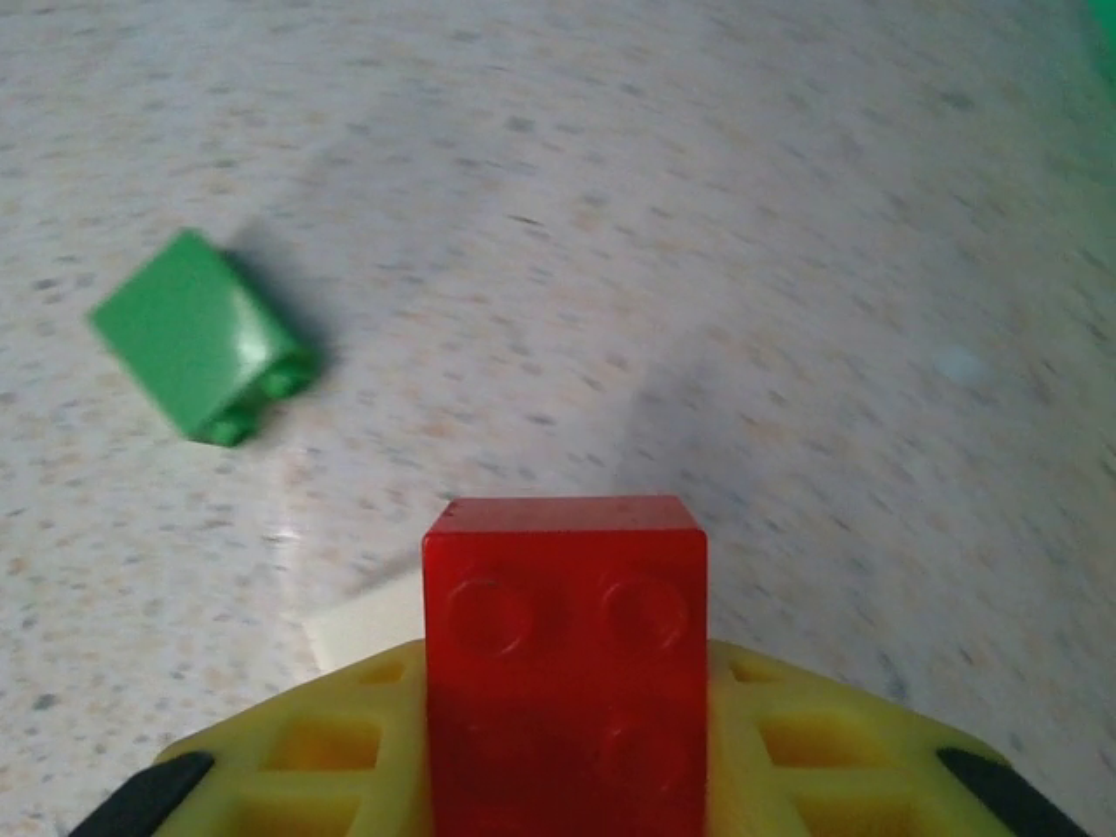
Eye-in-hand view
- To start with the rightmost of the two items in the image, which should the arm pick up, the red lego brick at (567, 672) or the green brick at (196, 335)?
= the red lego brick
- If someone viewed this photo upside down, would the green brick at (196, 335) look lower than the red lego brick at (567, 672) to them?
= yes
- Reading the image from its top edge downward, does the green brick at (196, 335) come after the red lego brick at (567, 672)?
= no
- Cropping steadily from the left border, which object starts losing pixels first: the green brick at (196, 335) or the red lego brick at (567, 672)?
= the green brick
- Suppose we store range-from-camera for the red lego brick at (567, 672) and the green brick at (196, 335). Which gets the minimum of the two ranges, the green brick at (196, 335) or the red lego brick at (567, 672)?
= the red lego brick
